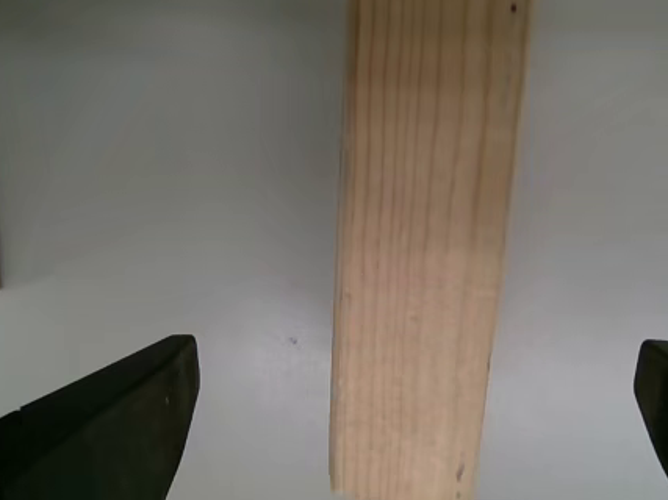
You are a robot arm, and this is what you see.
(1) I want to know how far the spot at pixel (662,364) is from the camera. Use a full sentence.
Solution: The distance between the lens and the spot at pixel (662,364) is 96 mm.
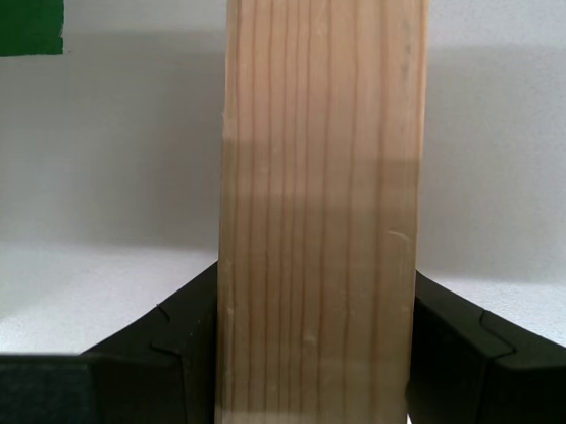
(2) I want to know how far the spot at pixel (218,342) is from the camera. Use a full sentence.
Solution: The distance between the lens and the spot at pixel (218,342) is 79 mm.
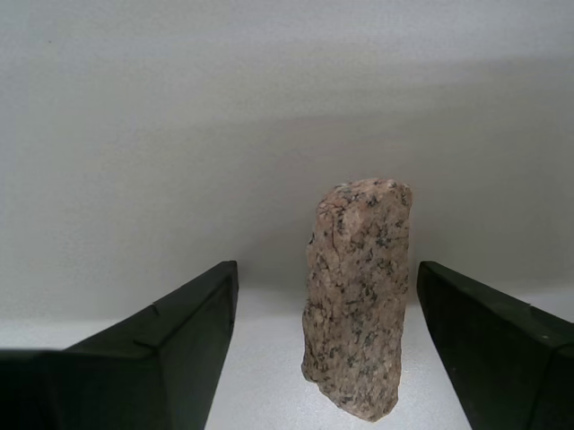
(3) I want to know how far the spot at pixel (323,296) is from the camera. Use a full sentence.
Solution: The distance between the lens and the spot at pixel (323,296) is 80 mm.
